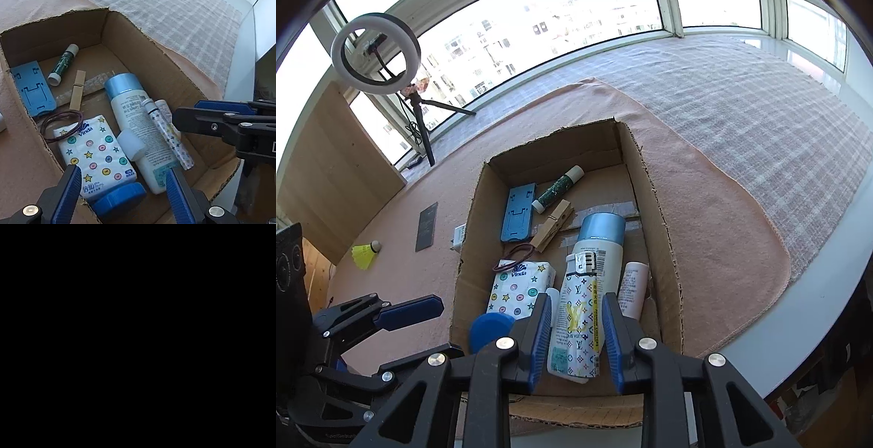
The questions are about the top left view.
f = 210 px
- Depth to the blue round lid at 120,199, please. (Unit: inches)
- approximately 6 in
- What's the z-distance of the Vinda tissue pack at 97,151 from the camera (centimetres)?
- approximately 18 cm
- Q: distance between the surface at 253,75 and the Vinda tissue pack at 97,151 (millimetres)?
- approximately 462 mm
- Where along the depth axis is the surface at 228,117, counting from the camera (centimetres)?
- approximately 13 cm
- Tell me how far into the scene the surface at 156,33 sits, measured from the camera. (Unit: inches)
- approximately 16 in
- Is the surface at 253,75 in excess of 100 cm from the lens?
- nope
